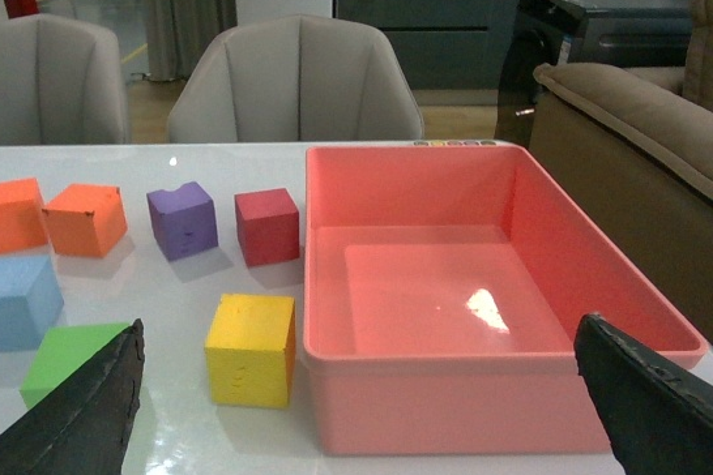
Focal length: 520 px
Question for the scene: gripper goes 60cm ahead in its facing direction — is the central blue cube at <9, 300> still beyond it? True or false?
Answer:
false
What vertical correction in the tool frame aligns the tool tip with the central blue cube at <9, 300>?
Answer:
20.9cm down
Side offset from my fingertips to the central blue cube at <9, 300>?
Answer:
25.0cm to the left
